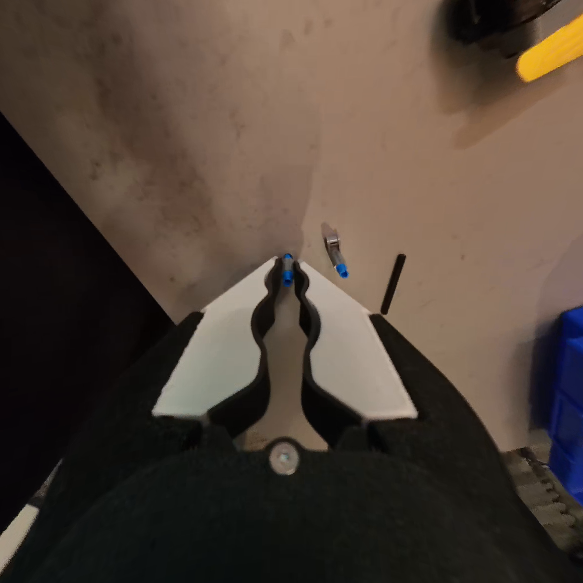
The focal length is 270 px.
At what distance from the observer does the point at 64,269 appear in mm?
155

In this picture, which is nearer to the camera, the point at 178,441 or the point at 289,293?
the point at 178,441

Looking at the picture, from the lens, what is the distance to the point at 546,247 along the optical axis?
175mm

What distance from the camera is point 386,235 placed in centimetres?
16.6

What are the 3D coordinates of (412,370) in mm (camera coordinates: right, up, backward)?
(34, -22, -75)

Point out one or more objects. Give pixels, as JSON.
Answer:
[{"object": "blue-tipped pin", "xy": [287, 269]}]

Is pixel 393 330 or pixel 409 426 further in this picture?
pixel 393 330

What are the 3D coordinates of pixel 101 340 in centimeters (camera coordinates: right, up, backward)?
(-13.2, -3.4, -18.8)

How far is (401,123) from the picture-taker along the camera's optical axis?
0.133 meters

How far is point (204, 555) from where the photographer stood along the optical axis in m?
0.041

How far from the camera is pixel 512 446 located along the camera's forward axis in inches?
12.38

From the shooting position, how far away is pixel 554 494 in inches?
83.07

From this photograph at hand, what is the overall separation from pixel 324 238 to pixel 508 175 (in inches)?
4.22

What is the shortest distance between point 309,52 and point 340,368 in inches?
5.25

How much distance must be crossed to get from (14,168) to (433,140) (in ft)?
0.691

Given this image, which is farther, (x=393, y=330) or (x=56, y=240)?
(x=56, y=240)

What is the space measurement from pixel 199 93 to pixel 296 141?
4.9 centimetres

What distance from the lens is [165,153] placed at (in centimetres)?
13.6
